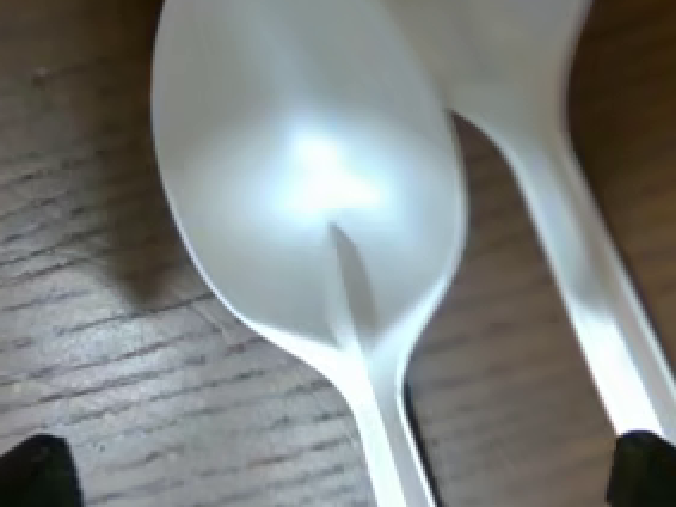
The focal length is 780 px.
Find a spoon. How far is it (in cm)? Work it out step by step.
Position in the image: (306, 149)
Endpoints: (253, 328), (464, 231)
Size in pixels = √((464 - 253)² + (328 - 231)²) = 232 px
Actual size ≈ 3.2 cm
Depth = focal length × actual size / size in pixels = 780 × 3.2 / 232 = 10.8 cm
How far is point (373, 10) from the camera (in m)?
0.093
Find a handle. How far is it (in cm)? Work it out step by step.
Position in the image: (641, 400)
Endpoints: (567, 308), (629, 282)
Size in pixels = √((629 - 567)² + (308 - 282)²) = 67 px
Actual size ≈ 1.0 cm
Depth = focal length × actual size / size in pixels = 780 × 1.0 / 67 = 11.6 cm
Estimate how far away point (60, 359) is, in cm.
11.9
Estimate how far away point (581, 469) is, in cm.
13.1
